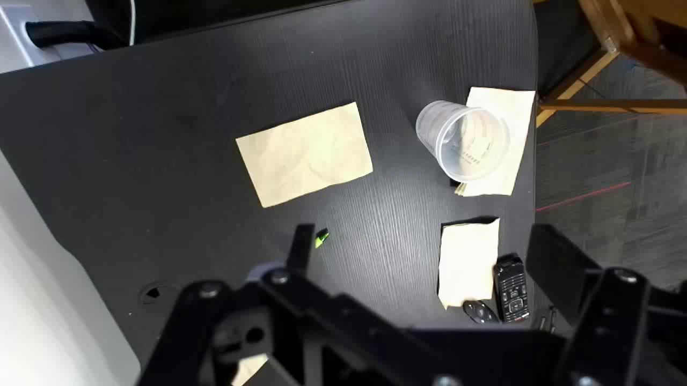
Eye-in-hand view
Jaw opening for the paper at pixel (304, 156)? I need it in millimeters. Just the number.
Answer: 104
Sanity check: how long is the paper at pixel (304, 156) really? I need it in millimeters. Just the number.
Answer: 166
